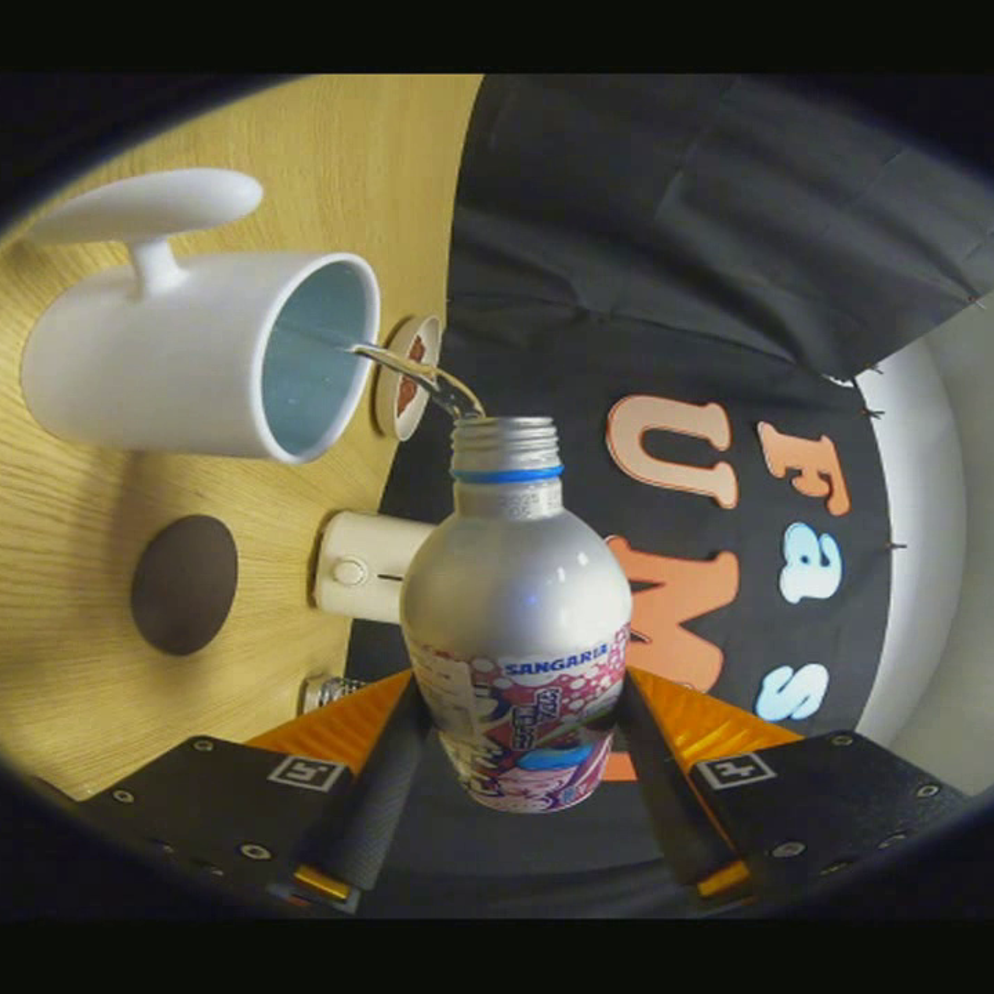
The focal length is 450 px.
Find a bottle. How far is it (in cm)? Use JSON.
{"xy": [514, 591], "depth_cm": 10.2}
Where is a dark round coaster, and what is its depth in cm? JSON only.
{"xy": [188, 570], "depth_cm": 21.2}
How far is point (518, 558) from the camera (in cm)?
10.5
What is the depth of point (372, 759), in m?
0.089
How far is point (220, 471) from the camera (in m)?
0.231
